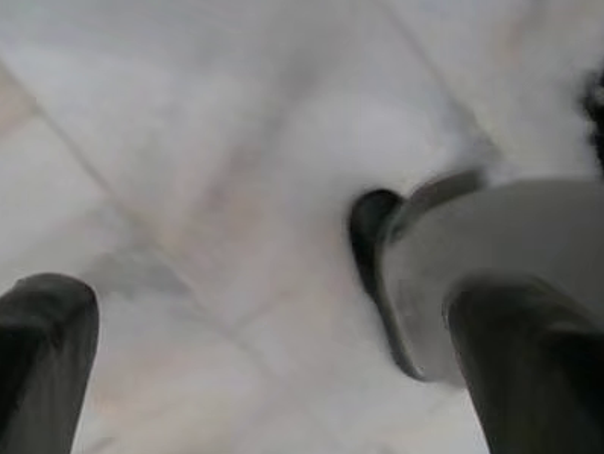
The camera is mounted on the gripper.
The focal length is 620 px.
Input: how far away is pixel (62, 267) from the camera in this shot
[A] 236mm
[B] 380mm
[C] 146mm
[D] 611mm
Output: [D]
Input: how far away is pixel (404, 63) from the camera in this shot
[A] 601mm
[B] 318mm
Output: [A]
Input: how far away is pixel (410, 140) from the camera in this shot
[A] 852mm
[B] 1193mm
[C] 609mm
Output: [C]
Input: how far away is pixel (531, 18) from the camera in this shot
[A] 1190mm
[B] 304mm
[C] 602mm
Output: [C]
